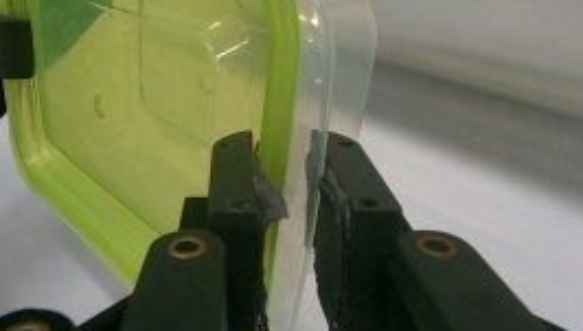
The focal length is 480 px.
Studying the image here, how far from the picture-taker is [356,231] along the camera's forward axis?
0.074 meters

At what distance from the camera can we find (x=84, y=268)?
1.042 ft

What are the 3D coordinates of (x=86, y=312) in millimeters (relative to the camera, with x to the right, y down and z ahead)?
(-132, 95, 298)

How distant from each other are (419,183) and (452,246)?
203 mm

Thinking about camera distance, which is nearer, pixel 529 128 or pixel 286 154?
pixel 286 154

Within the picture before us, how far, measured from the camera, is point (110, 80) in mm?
170

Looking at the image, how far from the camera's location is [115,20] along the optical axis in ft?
0.520

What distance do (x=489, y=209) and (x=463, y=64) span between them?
0.086m

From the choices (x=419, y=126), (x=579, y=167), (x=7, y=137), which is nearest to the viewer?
(x=579, y=167)

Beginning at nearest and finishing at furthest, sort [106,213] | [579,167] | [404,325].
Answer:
1. [404,325]
2. [106,213]
3. [579,167]

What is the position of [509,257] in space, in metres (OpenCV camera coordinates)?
(0.100, 0.042, 0.234)

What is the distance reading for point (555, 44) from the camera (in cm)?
26.5

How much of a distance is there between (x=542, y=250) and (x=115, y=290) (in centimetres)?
24.1

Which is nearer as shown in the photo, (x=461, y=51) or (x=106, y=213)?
(x=106, y=213)

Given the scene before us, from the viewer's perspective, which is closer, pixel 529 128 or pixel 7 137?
pixel 529 128

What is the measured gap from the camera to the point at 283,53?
0.275 ft

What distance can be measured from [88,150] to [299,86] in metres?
0.132

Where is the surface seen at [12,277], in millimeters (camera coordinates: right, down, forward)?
(-207, 83, 336)

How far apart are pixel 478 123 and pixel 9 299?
1.089ft

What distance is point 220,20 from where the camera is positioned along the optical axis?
12.8cm

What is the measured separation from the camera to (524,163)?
254mm

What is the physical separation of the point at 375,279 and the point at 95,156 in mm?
144

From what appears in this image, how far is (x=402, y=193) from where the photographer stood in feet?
0.882
